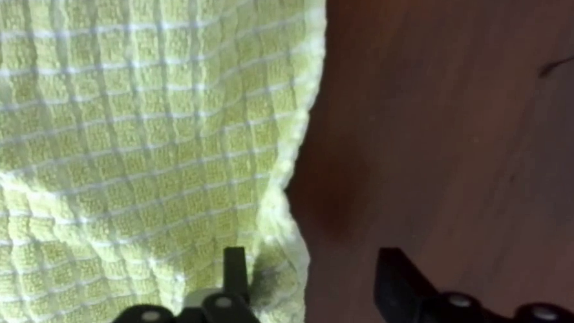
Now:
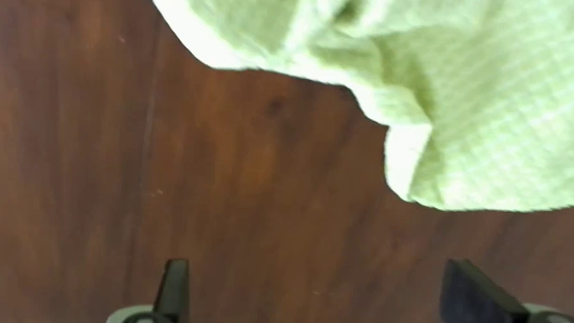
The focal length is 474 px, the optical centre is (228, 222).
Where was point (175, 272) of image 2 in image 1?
on the gripper
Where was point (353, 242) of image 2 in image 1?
out of view
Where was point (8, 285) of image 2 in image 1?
out of view
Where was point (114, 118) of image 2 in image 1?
out of view
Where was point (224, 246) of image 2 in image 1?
out of view
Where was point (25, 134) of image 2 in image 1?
out of view
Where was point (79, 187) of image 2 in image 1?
out of view
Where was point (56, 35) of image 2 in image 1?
out of view
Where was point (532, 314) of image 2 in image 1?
on the gripper
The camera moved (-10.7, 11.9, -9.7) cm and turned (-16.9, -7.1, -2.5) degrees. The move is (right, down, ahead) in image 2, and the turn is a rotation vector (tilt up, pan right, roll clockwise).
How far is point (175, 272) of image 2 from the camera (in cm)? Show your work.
Same point in image 1: it moves with the camera, so can't triangulate
Depth by eye ≈ 14.4 cm
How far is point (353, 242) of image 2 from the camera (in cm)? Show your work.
Same point in image 1: out of view, so can't triangulate
Depth by eye ≈ 42.8 cm
